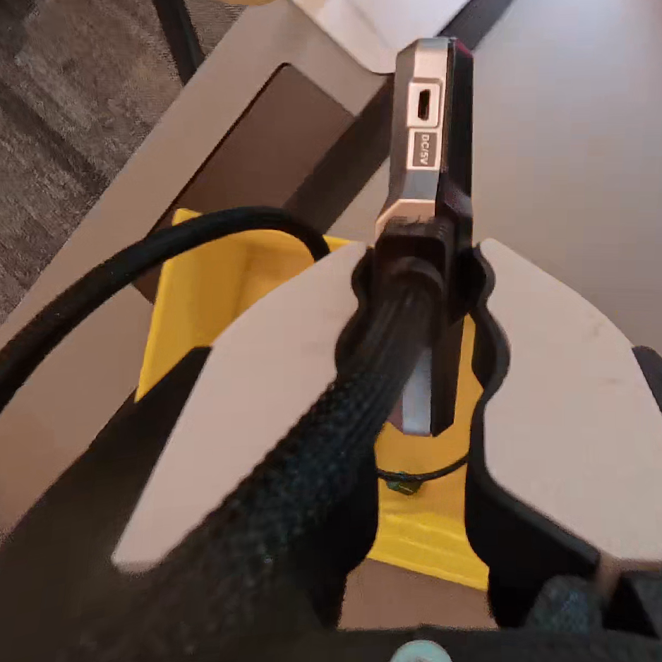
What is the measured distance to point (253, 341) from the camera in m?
0.099

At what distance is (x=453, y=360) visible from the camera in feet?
0.440

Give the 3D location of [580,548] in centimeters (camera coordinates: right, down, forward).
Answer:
(2.9, 2.4, 6.2)

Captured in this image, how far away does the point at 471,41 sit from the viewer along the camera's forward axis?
46.3cm

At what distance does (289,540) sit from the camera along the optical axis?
0.228 feet

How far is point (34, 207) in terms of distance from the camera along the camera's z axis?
150.3 centimetres

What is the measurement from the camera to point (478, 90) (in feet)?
1.519

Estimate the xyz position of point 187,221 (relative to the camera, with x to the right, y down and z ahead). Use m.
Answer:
(-0.037, -0.032, 0.165)

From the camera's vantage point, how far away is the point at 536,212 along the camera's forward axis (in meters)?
0.452

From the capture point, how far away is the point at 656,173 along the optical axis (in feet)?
1.373

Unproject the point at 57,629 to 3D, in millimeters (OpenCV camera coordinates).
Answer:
(-26, 29, 64)

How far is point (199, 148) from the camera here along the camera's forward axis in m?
0.552
